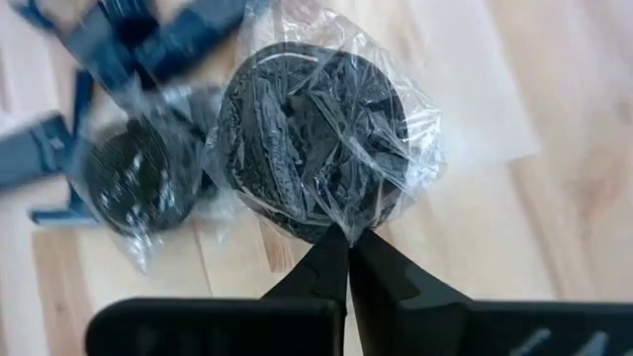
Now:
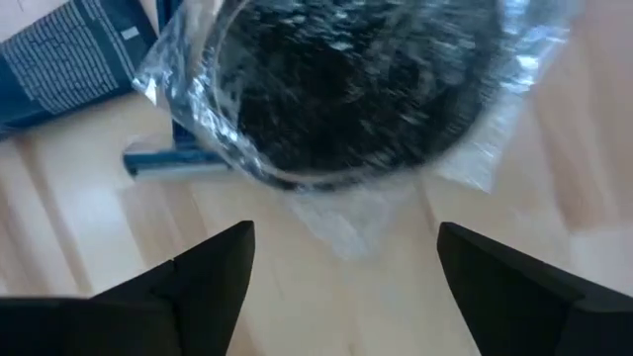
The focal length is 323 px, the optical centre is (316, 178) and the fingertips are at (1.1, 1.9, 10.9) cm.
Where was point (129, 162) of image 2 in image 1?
[35, 217]
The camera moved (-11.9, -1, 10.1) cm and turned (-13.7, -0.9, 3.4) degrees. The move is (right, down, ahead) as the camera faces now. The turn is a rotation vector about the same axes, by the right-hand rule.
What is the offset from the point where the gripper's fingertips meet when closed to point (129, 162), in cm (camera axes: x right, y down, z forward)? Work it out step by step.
Match in image 1: (35, 217)
Lens distortion: small
Without the rotation = (35, 217) rotated by (13.7, 0.9, -3.4) degrees = (46, 156)
Disparity in x = 46 − 129 = -83 px
Pixels from centre = 46 − 316 = -270 px
Depth = (focal length × move right − pixels from centre × move ahead) / disparity = (323 × (-11.9) − (-270) × 10.1) / (-83) = (-3843.7 − (-2727)) / (-83) = -1116.7 / (-83) = 13.5 cm
Right of the camera = (x − centre x) × depth / focal length = (129 − 316) × 13.5 / 323 = -7.8 cm
Down from the camera = (y − centre y) × depth / focal length = (162 − 178) × 13.5 / 323 = -0.7 cm
From the fingertips = (right, down, depth) − fingertips = (-7.8, -0.7, 13.5) − (1.1, 1.9, 10.9) = (-8.9, -2.6, 2.6) cm
Between the fingers? no
